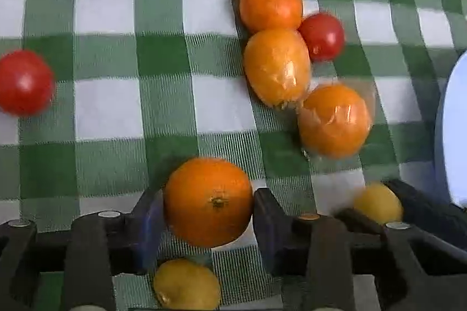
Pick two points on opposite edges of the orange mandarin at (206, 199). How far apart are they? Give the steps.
Real size ≈ 3.4 cm
Edge pixels: (203, 248), (210, 157)
Size in the image = √((210 - 203)² + (248 - 157)²) = 91 px
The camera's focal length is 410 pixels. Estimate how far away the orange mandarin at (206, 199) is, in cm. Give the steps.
Distance = focal length × real size / size in the image = 410 × 3.4 / 91 = 15.3 cm
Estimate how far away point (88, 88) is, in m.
0.20
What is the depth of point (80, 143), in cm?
18.5
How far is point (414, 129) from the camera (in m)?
0.24
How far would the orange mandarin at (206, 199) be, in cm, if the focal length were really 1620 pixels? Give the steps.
Distance = focal length × real size / size in the image = 1620 × 3.4 / 91 = 60.5 cm
